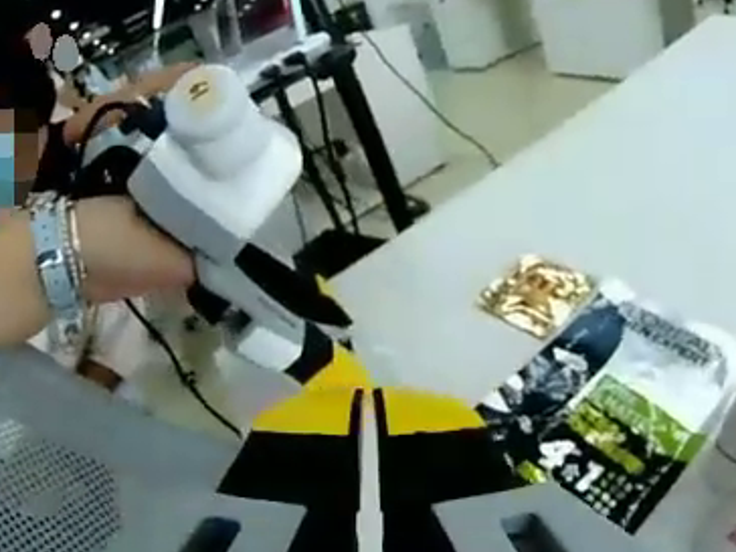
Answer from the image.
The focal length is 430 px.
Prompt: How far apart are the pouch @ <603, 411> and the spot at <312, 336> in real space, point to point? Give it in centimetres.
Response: Best guess: 16.5 cm.

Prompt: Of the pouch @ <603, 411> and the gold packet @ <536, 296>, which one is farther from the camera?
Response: The gold packet is more distant.

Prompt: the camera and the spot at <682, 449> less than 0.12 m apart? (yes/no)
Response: No

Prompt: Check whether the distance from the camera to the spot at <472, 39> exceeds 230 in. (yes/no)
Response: No

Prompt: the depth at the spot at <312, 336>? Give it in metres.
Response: About 0.238 m from the camera.

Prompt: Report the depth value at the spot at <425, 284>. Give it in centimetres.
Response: 33.8 cm.

